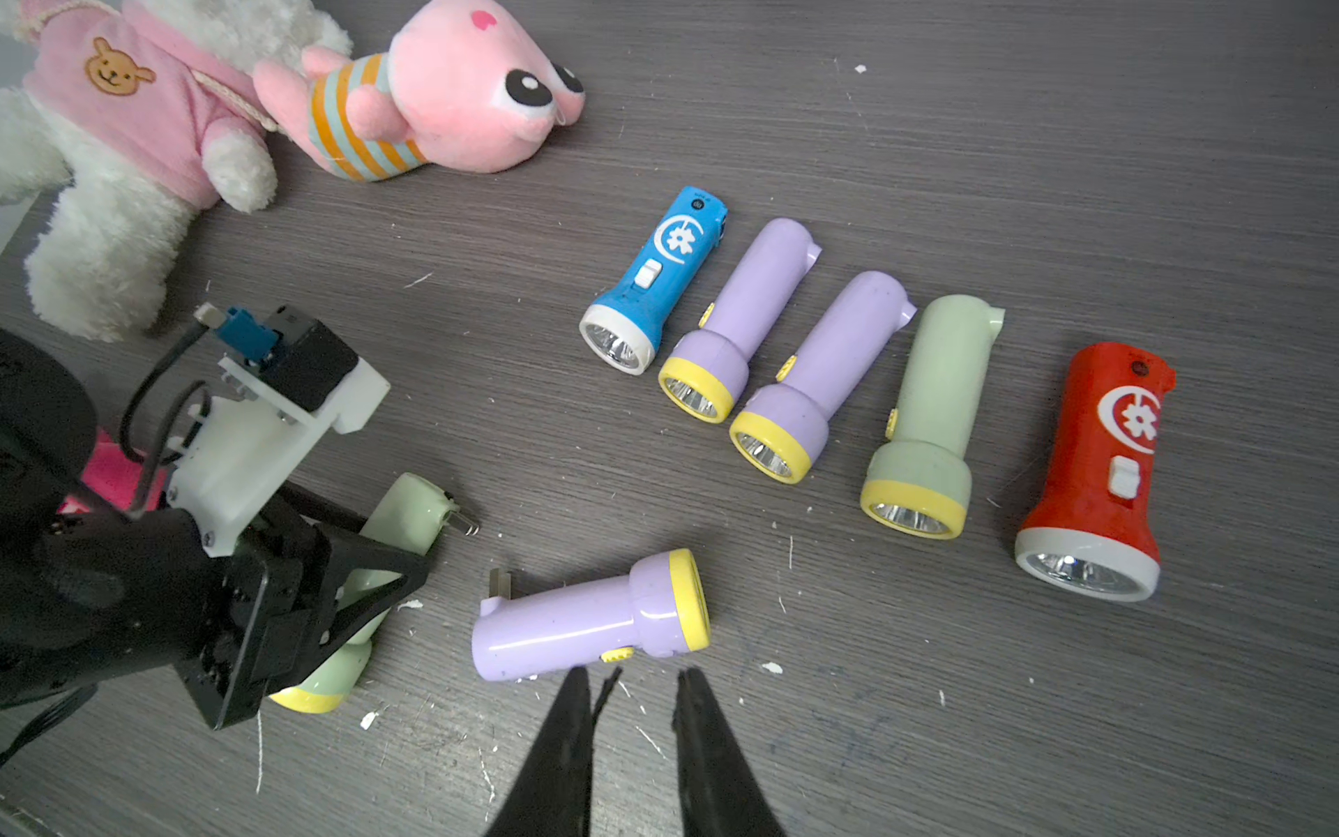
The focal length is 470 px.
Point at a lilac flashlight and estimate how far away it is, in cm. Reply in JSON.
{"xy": [560, 629], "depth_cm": 23.2}
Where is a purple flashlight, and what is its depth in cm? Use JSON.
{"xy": [704, 373], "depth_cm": 24.6}
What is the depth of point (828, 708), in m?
0.235
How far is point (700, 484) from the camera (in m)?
0.276
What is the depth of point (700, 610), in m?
0.216
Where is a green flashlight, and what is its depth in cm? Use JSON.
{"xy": [918, 480], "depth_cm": 21.8}
